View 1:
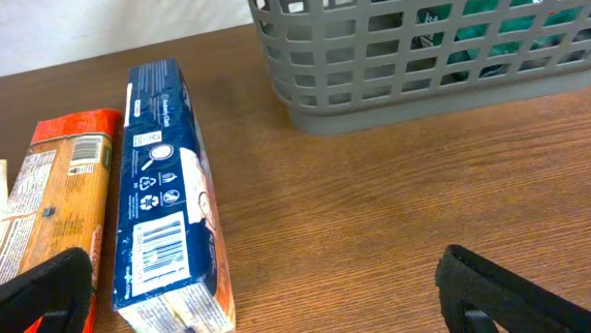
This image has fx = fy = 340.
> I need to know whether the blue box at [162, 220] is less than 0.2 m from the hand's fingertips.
Yes
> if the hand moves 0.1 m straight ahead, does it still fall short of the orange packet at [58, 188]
Yes
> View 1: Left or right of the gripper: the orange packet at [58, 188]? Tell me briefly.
Left, that's it.
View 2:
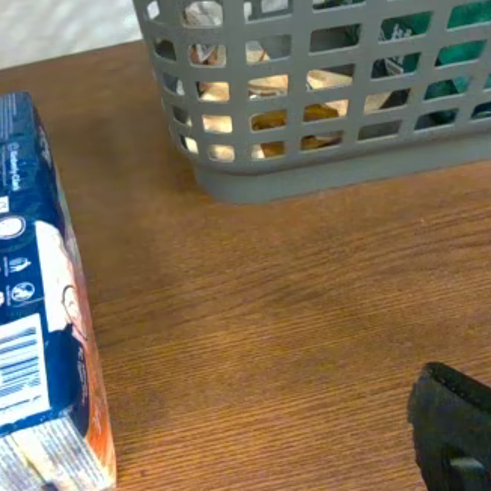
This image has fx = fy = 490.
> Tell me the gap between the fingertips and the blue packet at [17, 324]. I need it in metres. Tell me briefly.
0.127 m in a straight line.
